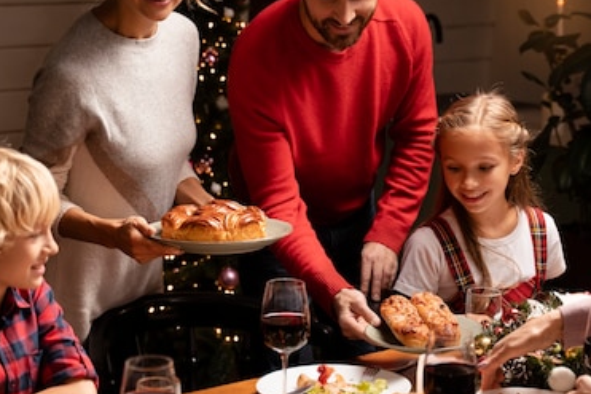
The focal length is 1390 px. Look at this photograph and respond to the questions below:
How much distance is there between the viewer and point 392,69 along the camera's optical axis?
11.4ft

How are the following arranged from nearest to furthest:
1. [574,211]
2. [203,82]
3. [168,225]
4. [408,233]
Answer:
1. [168,225]
2. [408,233]
3. [203,82]
4. [574,211]

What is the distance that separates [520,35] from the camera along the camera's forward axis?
6.45m

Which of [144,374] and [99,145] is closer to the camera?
[144,374]

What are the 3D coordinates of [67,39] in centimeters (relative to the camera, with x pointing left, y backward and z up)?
(52, -318, 36)

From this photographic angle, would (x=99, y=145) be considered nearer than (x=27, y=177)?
No

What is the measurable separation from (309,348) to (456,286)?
1.28 ft

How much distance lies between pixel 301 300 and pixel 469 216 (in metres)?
1.01

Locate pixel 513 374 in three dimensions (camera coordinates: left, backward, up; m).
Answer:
(-0.40, -2.55, -0.32)

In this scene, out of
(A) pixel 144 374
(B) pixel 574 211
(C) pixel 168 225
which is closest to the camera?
(A) pixel 144 374

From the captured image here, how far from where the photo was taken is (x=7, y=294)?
2.52 m

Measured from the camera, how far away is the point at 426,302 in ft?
8.97

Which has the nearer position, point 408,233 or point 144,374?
point 144,374

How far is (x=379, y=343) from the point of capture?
8.73 feet

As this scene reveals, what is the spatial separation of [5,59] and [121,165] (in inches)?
64.5

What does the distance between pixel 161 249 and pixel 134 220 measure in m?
0.09

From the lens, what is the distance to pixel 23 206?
246cm

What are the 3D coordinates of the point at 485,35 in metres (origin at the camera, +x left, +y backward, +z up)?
(-0.87, -6.38, 0.74)

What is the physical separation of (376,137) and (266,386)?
1105 mm

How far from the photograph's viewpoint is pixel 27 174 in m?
2.50

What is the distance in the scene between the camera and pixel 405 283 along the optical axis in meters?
3.28

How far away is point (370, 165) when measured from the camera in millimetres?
3522

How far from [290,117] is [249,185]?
20 centimetres
